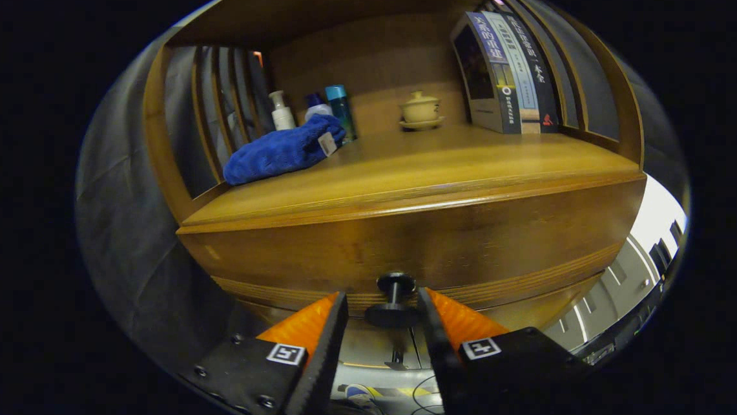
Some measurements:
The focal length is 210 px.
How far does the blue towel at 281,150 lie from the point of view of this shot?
9.3 inches
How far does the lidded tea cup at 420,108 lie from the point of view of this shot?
12.6 inches
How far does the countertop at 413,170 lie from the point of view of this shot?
6.0 inches
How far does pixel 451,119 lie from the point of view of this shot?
16.0 inches
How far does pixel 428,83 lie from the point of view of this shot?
14.7 inches
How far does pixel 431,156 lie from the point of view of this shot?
6.9 inches
